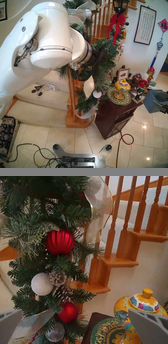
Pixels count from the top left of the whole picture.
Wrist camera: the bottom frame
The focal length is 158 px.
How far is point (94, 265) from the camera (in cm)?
107.7
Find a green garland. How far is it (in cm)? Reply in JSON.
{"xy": [46, 203], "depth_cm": 41.6}
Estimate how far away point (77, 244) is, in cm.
45.4
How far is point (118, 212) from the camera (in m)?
1.008
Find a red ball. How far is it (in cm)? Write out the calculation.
Position in the image: (60, 242)
Edges: (45, 242), (74, 241)
Apparent size = √((74 − 45)² + (242 − 241)²) = 29 px
Actual size ≈ 7.5 cm
Depth = focal length × actual size ÷ apparent size = 158 × 7.5 ÷ 29 = 40.9 cm
